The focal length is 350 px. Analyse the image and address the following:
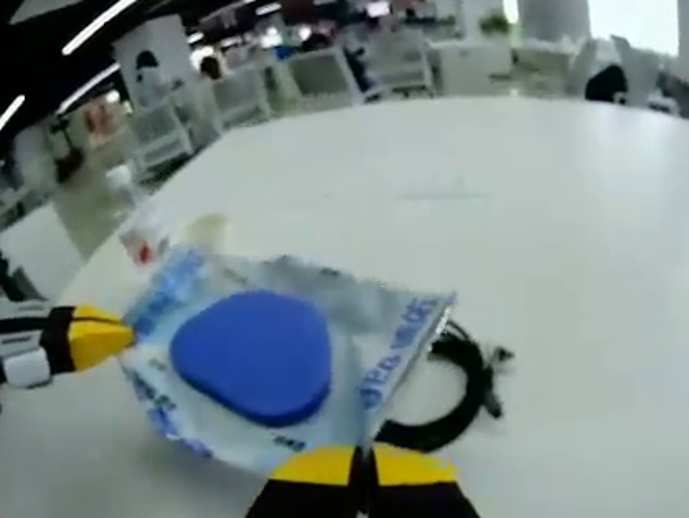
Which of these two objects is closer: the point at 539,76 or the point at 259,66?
the point at 539,76

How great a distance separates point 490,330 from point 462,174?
301mm

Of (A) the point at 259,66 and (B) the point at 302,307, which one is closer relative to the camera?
(B) the point at 302,307

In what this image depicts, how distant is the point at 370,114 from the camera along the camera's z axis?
0.866 m

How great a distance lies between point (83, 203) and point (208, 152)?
13.643ft

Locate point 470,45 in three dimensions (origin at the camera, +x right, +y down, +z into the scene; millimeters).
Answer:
(1039, -1851, 2448)

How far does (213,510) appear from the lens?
0.191 metres

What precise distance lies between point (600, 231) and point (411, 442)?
1.090 feet

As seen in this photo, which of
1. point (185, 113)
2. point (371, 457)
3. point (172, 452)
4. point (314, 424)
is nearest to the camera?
point (371, 457)

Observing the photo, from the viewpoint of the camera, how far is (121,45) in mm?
3722

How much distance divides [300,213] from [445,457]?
14.97 inches

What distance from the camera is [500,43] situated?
95.24 inches

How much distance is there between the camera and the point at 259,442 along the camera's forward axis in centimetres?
14.0

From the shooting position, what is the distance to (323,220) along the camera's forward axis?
18.38 inches

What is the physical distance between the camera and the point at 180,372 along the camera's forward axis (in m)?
0.178

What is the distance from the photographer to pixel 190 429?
15.1cm

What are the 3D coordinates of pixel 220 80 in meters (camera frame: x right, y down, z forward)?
(-1.045, -1.522, 2.543)

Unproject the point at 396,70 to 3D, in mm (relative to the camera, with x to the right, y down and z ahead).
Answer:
(427, -1638, 2687)

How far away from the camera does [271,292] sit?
21.0cm

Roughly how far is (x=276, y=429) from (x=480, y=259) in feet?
0.897

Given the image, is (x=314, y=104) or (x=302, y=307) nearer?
(x=302, y=307)

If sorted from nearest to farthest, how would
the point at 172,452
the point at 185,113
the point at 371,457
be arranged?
the point at 371,457 → the point at 172,452 → the point at 185,113

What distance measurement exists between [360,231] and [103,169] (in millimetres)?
5042
